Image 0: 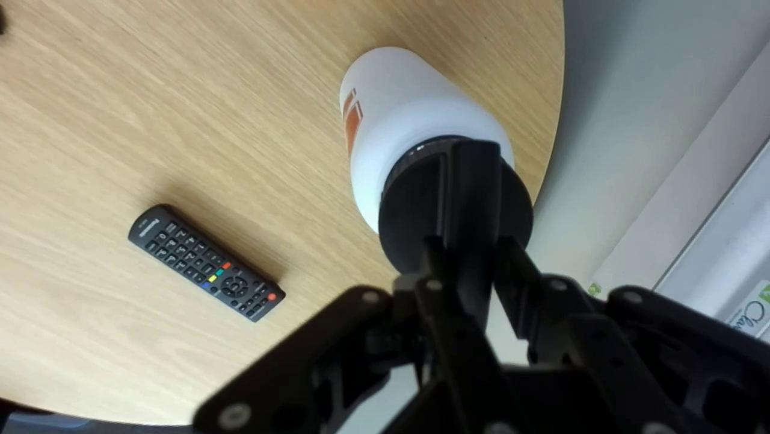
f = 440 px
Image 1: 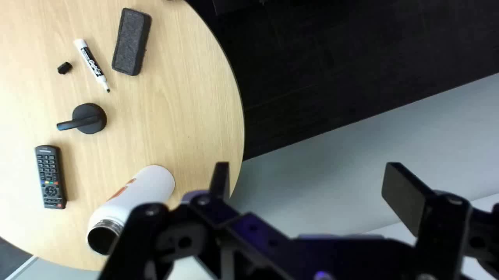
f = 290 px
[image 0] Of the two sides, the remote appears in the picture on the left.
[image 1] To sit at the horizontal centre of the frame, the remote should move right.
